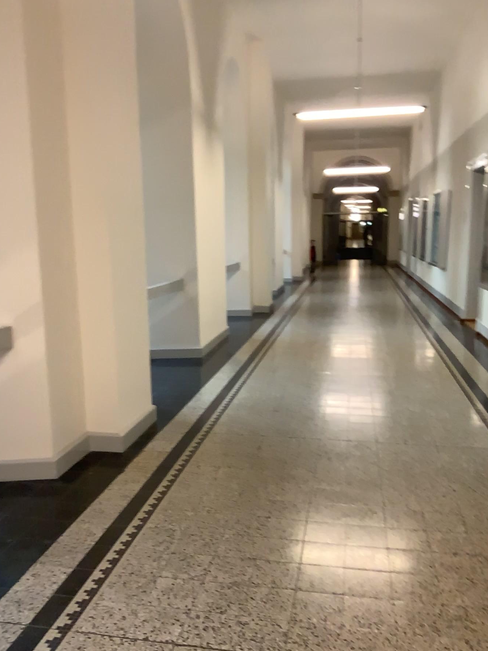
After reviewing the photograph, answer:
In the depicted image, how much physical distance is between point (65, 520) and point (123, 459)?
0.83m

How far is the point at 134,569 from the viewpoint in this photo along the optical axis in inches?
103

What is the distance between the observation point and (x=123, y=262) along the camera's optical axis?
413 centimetres

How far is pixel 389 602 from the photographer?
2.37 m

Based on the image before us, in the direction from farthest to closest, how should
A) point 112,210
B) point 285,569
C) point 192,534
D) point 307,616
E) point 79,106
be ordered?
1. point 112,210
2. point 79,106
3. point 192,534
4. point 285,569
5. point 307,616

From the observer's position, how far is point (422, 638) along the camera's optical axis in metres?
2.17

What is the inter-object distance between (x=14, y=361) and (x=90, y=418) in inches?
28.7

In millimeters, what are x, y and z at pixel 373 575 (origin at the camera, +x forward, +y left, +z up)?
(2554, -563, -1090)

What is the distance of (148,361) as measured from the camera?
4.70 metres

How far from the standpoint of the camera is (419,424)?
4468mm

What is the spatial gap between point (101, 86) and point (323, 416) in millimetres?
2875

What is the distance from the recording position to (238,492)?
3.38 meters

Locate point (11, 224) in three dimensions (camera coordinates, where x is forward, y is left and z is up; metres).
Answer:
(3.39, 1.35, 0.59)

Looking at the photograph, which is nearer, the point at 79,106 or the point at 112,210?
the point at 79,106

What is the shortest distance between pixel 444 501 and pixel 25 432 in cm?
251

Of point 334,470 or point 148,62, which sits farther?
point 148,62

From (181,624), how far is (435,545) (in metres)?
1.29

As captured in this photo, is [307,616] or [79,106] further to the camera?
[79,106]

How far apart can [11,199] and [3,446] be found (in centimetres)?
148

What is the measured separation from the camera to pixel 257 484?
3480mm

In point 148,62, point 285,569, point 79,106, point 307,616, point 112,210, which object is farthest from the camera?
point 148,62

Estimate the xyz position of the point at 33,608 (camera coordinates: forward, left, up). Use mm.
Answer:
(2346, 847, -1135)

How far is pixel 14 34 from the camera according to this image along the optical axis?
3.29 metres
